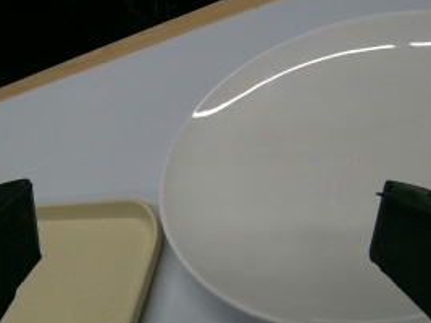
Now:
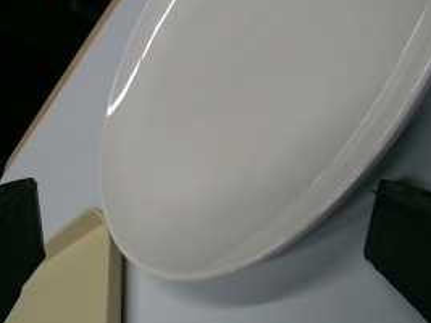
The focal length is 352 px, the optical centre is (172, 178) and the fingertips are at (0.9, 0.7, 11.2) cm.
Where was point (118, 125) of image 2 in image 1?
[201, 132]
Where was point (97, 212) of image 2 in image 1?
[142, 204]
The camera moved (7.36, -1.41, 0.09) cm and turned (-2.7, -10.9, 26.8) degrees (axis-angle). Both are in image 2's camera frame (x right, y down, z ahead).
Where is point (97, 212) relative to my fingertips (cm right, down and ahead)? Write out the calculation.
Same point in image 1: (142, 204)
Lens distortion: small
Without the rotation = (142, 204) rotated by (2.7, 10.9, -26.8) degrees = (218, 183)
Disparity in x = 218 − 97 = 121 px
Pixels from centre = 218 − 172 = 46 px
Depth = (focal length × move right − pixels from centre × move ahead) / disparity = (352 × 7.36 − 46 × 0.09) / 121 = (2590.72 − 4.14) / 121 = 2586.58 / 121 = 21.4 cm
Right of the camera = (x − centre x) × depth / focal length = (97 − 172) × 21.4 / 352 = -4.6 cm
Down from the camera = (y − centre y) × depth / focal length = (212 − 178) × 21.4 / 352 = 2.1 cm
From the fingertips = (right, down, depth) − fingertips = (-4.6, 2.1, 21.4) − (0.9, 0.7, 11.2) = (-5.5, 1.4, 10.2) cm
Between the fingers? no
